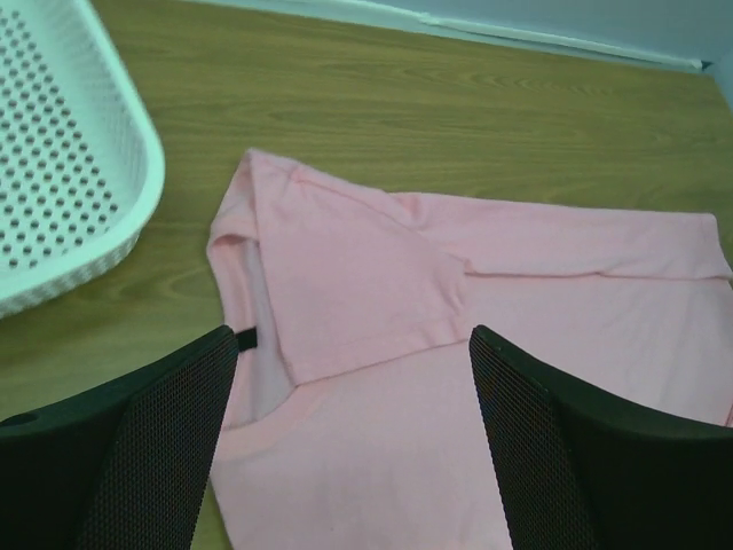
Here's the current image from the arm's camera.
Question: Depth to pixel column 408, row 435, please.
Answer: Around 36.4cm.

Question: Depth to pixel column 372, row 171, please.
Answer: Around 45.1cm.

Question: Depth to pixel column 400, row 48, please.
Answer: Around 53.0cm.

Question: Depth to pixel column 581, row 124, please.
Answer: Around 59.1cm.

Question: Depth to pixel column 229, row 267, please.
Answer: Around 36.6cm.

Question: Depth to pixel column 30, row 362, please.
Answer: Around 29.9cm.

